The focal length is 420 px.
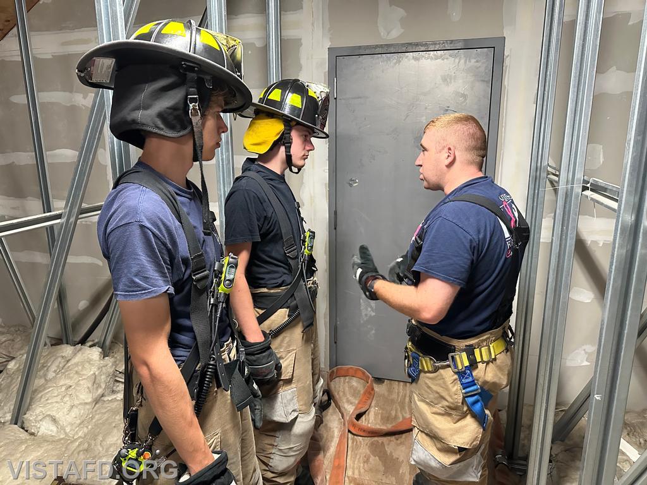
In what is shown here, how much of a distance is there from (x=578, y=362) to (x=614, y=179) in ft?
3.45

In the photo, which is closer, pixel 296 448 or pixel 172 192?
pixel 172 192

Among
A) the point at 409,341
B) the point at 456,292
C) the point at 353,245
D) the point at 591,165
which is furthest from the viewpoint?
the point at 353,245

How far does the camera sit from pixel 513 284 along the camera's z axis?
1480 mm

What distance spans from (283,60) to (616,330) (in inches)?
85.0

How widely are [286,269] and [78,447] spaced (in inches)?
52.1

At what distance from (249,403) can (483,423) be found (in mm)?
810

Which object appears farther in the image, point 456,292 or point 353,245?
point 353,245

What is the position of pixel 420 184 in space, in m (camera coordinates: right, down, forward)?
(0.56, -0.33, 2.40)

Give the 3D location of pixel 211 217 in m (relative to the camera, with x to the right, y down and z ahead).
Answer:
(-0.29, -0.07, 1.09)

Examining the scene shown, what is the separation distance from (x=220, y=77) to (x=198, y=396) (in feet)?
2.55

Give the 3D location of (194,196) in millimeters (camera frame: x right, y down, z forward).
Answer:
(-337, -122, 1096)

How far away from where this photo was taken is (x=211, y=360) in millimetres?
1039

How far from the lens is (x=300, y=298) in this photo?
170 cm

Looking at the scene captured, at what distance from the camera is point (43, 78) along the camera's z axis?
263cm

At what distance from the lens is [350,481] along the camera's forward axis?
198 centimetres

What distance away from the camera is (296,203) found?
1.79 m

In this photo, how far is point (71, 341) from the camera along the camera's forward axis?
278 centimetres

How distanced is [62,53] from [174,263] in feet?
7.89

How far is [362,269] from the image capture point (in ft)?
5.53

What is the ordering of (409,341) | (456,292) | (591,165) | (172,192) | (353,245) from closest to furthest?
1. (172,192)
2. (456,292)
3. (409,341)
4. (591,165)
5. (353,245)

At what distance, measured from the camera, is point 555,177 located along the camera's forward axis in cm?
184
